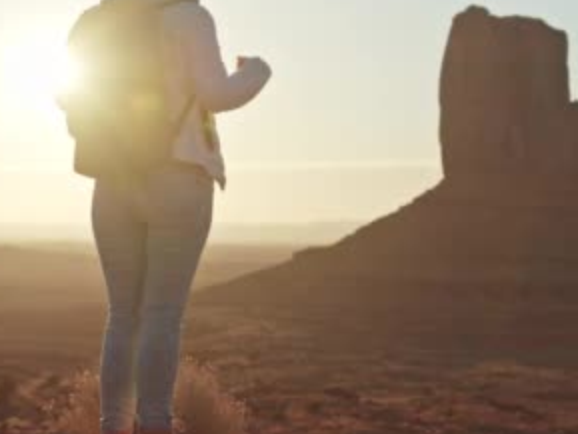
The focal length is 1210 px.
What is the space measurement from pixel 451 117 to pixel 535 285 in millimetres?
19027

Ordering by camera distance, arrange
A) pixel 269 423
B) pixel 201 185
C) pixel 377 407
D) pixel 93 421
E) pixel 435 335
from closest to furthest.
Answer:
pixel 201 185, pixel 93 421, pixel 269 423, pixel 377 407, pixel 435 335

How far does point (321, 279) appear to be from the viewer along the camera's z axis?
68716mm

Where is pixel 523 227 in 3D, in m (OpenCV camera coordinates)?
(13.39, 0.58, 68.34)

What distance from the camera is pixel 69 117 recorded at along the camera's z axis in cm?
536

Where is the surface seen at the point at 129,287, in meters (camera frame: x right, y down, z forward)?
(-0.69, 0.30, 5.34)

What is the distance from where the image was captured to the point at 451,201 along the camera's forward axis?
72436 mm

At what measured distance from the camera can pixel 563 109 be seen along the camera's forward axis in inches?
3073

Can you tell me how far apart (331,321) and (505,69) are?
26881mm

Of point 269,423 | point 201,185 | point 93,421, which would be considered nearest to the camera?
point 201,185

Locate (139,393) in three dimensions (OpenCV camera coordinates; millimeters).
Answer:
(-647, 763, 5315)

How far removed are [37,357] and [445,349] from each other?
1674 cm

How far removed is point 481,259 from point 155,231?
203 feet

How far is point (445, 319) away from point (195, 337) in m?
12.9

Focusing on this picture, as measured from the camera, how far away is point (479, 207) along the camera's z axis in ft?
234

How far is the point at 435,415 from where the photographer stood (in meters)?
25.7

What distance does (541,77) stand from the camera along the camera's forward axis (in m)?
78.6

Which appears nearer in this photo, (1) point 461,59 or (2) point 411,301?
(2) point 411,301

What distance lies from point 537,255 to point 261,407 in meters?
42.1

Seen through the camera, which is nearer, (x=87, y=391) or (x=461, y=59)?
(x=87, y=391)

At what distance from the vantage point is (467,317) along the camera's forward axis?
5973 cm

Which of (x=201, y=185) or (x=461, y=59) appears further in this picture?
(x=461, y=59)

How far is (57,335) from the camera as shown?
205ft
